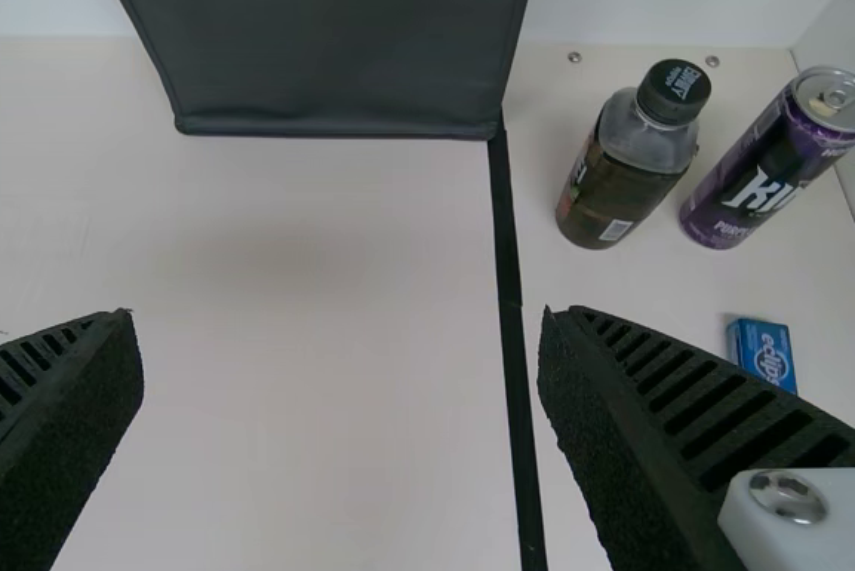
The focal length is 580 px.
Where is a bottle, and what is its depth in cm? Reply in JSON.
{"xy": [639, 150], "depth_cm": 38.3}
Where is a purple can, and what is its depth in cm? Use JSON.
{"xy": [803, 131], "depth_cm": 37.3}
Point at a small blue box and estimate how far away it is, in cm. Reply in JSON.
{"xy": [757, 343], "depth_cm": 43.9}
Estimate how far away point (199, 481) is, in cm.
41.5
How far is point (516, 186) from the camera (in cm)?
52.1
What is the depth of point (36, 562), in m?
0.08
